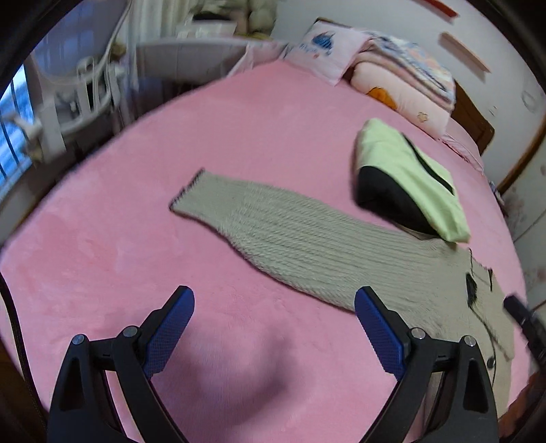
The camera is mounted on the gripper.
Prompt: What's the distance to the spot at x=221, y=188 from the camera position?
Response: The spot at x=221, y=188 has a depth from the camera of 27.2 cm.

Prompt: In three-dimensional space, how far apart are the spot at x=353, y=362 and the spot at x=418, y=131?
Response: The straight-line distance between the spot at x=353, y=362 and the spot at x=418, y=131 is 113.5 cm.

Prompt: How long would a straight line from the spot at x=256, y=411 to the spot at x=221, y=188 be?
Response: Straight-line distance, the spot at x=256, y=411 to the spot at x=221, y=188: 26.3 cm.

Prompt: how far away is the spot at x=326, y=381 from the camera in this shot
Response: The distance between the lens and the spot at x=326, y=381 is 16.5 cm.

